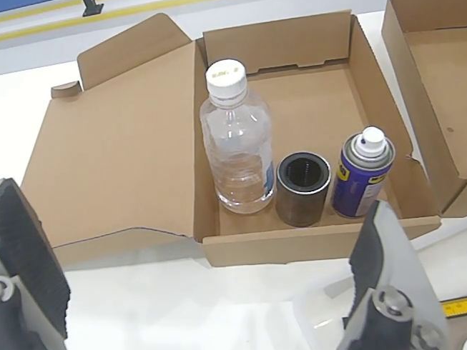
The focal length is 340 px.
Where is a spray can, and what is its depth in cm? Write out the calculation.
Pixel: (366, 156)
Edge pixels: (339, 165), (384, 178)
Size in the image = sqrt((384 - 339)**2 + (178 - 165)**2) = 47 px
Actual size ~ 3.9 cm
Depth = focal length * actual size / size in the image = 340 * 3.9 / 47 = 28.2 cm
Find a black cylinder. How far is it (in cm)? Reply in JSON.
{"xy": [303, 177], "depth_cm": 34.1}
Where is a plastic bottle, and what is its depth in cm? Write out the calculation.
Pixel: (236, 122)
Edge pixels: (205, 141), (271, 131)
Size in the image = sqrt((271 - 205)**2 + (141 - 131)**2) = 67 px
Actual size ~ 6.0 cm
Depth = focal length * actual size / size in the image = 340 * 6.0 / 67 = 30.4 cm
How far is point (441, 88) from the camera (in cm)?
43.5
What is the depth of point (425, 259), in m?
0.33
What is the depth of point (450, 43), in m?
0.47
